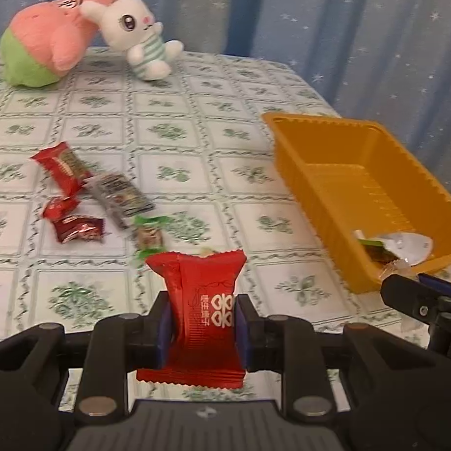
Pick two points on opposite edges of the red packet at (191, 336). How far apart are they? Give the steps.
Actual span ≈ 5.3 cm
Endpoints: (191, 386), (192, 255)
Span in the image = √((192 - 191)² + (386 - 255)²) = 131 px
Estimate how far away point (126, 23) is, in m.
0.516
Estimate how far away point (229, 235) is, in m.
0.368
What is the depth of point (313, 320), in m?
0.307
